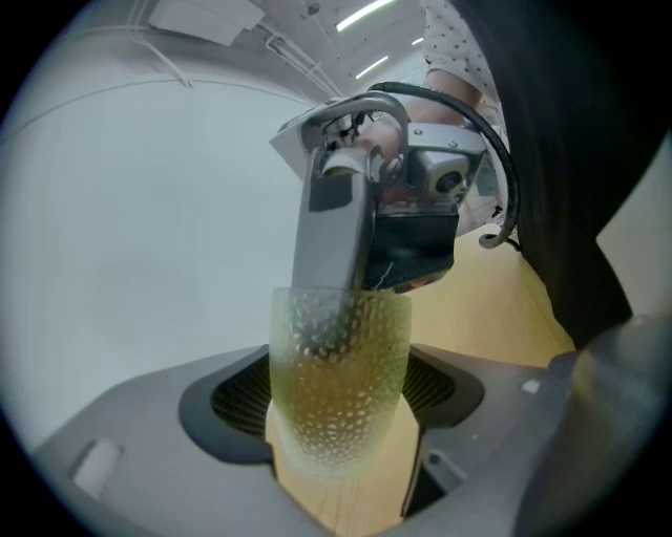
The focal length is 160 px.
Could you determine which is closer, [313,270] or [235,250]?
[313,270]

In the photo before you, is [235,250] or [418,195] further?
[235,250]

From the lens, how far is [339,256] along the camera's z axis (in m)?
0.075

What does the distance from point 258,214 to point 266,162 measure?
1.202 feet

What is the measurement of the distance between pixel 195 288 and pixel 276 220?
405mm

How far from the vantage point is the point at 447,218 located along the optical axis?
0.113 meters

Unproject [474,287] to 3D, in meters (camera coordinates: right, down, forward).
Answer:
(0.254, 0.038, 0.235)

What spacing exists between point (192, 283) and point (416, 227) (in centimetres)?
47.1

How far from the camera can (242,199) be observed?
1.673ft

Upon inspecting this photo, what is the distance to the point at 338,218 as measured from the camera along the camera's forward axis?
0.079 metres

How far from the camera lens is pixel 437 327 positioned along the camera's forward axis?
24.2cm

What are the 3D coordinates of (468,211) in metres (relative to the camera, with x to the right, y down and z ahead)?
(1.329, -0.565, 1.259)

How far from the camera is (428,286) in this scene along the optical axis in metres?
0.307

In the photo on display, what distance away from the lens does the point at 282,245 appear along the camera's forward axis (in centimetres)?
59.9

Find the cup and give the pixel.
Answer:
(339, 379)

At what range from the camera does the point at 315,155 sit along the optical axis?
95mm

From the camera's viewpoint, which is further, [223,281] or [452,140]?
[223,281]

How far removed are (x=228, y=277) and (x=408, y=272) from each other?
456 millimetres
